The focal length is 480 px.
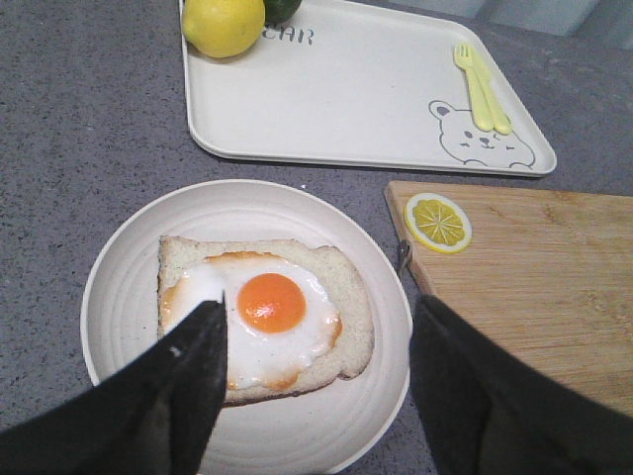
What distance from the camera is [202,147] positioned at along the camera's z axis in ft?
1.25

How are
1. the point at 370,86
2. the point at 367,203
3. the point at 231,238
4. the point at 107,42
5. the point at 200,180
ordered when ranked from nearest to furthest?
the point at 231,238
the point at 200,180
the point at 367,203
the point at 107,42
the point at 370,86

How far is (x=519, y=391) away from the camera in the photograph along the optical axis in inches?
2.97

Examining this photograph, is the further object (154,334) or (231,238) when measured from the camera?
(231,238)

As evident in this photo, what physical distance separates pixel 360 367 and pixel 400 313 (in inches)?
1.87

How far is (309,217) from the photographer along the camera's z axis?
0.36m

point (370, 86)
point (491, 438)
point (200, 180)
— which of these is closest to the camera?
point (491, 438)

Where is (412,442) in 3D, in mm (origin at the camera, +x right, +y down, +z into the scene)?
(58, 138, 296)

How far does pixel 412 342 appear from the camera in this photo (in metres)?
0.11

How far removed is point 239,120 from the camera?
1.368 ft

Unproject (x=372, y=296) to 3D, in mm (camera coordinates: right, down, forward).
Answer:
(38, 56, 337)

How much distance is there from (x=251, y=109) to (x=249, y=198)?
11.4 centimetres

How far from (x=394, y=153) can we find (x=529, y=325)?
185 millimetres

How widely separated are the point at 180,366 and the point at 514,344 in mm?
312

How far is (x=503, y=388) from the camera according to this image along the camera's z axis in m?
0.08

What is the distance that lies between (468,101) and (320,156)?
22.9 cm

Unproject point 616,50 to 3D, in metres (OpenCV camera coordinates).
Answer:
(0.469, -0.258, 0.766)

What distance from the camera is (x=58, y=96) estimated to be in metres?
0.38

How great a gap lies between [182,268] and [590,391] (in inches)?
11.36

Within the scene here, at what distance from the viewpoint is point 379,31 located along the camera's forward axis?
581 mm

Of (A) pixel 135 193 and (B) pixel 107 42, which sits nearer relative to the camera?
(A) pixel 135 193

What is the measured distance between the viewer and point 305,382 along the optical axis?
0.28 meters

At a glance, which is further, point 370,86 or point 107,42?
point 370,86
